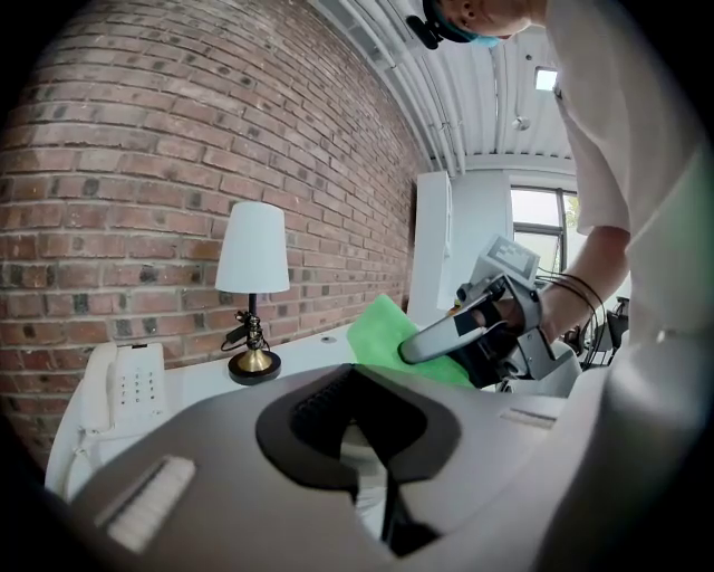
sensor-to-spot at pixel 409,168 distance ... 138 centimetres
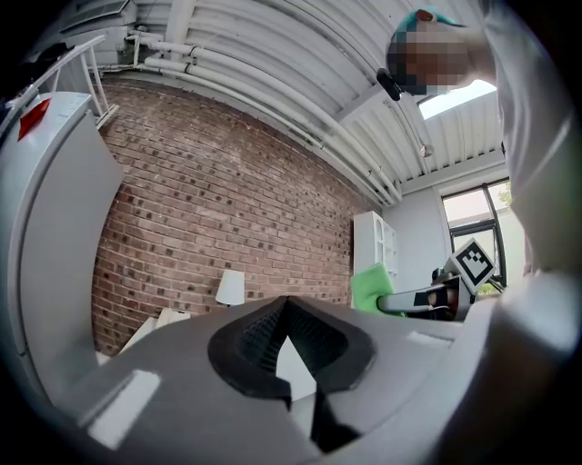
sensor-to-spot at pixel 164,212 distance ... 66 centimetres
